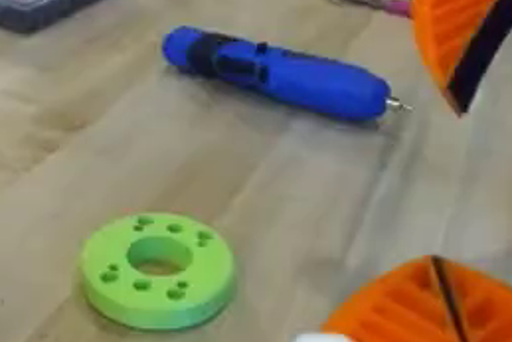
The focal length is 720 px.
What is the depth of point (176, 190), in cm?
50.4
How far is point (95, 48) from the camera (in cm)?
67.4
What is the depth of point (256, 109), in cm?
61.8
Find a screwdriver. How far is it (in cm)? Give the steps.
Pixel: (311, 82)
Endpoints: (164, 40), (403, 108)
Size in pixels = √((403 − 164)² + (108 − 40)²) = 248 px
Actual size ≈ 22.2 cm
Distance = focal length × actual size / size in pixels = 720 × 22.2 / 248 = 64.5 cm
